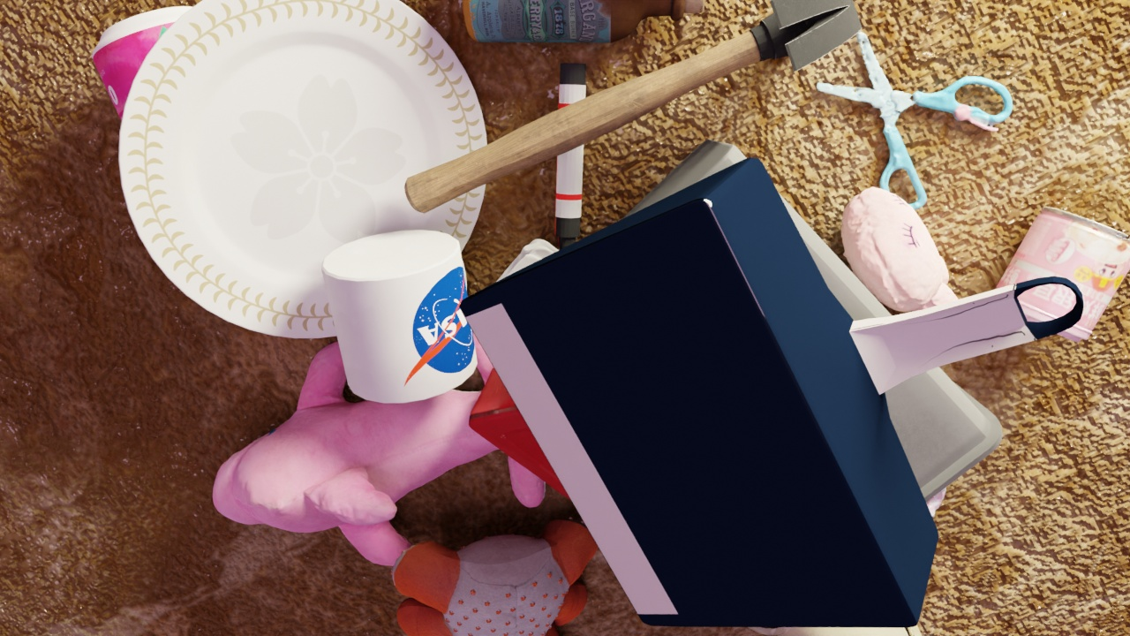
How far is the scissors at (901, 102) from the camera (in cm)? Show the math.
Edges: (816, 87), (927, 196)
Physical size across the line of sight: about 11.0 cm
Size in pixels = sqrt((927 - 816)^2 + (196 - 87)^2) = 156 px
Focal length: about 810 px
Depth = focal length * physical size / size in pixels = 810 * 11.0 / 156 = 57.1 cm
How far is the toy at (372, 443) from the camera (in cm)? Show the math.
Edges: (214, 505), (478, 393)
Physical size across the line of sight: about 21.5 cm
Size in pixels = sqrt((478 - 214)^2 + (505 - 393)^2) = 287 px
Depth = focal length * physical size / size in pixels = 810 * 21.5 / 287 = 60.7 cm
